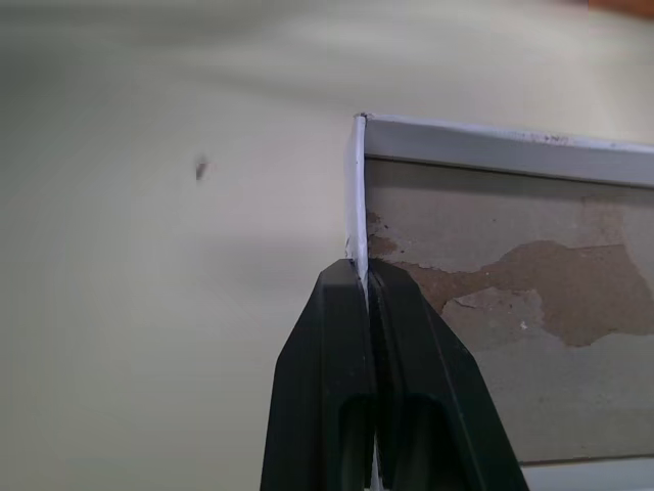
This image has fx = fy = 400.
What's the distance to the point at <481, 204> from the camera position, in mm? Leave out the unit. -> 120
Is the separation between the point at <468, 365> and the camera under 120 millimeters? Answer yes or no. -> Yes.
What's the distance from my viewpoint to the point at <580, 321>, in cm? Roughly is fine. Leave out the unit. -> 12
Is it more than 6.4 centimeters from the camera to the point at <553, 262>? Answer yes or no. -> Yes.
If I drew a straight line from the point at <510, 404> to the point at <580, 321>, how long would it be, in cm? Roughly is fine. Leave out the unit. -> 4
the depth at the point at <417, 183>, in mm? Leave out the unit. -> 118
